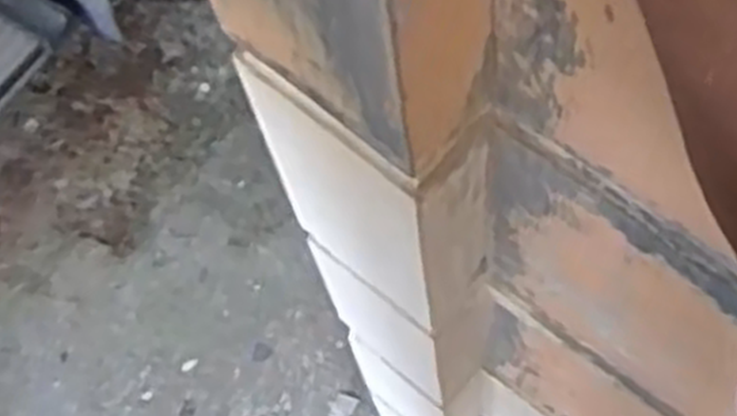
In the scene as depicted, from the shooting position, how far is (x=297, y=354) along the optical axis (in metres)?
2.015

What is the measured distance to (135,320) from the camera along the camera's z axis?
6.810ft

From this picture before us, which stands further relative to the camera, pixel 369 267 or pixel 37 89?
pixel 37 89

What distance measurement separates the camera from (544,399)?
1240 mm

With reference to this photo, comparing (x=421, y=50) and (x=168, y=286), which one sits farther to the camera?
(x=168, y=286)

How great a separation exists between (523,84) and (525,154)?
9.7 cm

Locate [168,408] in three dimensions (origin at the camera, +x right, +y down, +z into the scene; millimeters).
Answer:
(-377, 382, 2029)

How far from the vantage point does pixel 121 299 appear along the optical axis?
2.095 meters

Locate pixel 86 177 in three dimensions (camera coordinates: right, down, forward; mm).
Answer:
(-564, -59, 2191)

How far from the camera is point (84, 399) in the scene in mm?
2040

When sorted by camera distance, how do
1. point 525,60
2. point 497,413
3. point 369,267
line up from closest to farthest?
point 525,60 → point 369,267 → point 497,413

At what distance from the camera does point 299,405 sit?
6.520 ft

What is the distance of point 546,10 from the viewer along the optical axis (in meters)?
0.524

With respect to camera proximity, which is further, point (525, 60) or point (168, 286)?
point (168, 286)

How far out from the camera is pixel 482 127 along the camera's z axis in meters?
0.693

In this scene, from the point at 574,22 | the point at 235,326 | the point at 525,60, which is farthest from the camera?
the point at 235,326

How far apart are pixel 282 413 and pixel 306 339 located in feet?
0.481

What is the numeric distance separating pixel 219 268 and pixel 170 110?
35.5 cm

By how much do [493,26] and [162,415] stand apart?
159.8cm

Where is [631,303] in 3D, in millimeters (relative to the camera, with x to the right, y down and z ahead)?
(229, 83, 894)

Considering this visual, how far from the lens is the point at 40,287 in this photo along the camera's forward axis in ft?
6.944

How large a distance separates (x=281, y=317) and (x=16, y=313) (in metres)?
0.517

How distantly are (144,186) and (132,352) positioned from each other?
1.101 feet
